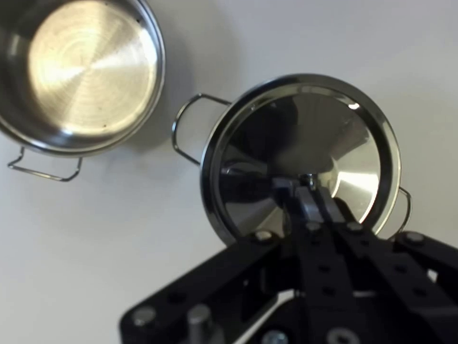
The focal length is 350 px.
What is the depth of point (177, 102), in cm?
22.4
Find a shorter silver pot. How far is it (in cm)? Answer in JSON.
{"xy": [63, 60], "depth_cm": 20.9}
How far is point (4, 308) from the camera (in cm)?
23.6
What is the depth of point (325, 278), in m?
0.094
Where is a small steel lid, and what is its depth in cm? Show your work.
Pixel: (302, 127)
Endpoints: (202, 163), (398, 149)
Size in pixels = √((398 − 202)² + (163 − 149)²) = 196 px
True size ≈ 10.0 cm
Depth = focal length × true size / size in pixels = 350 × 10.0 / 196 = 17.9 cm
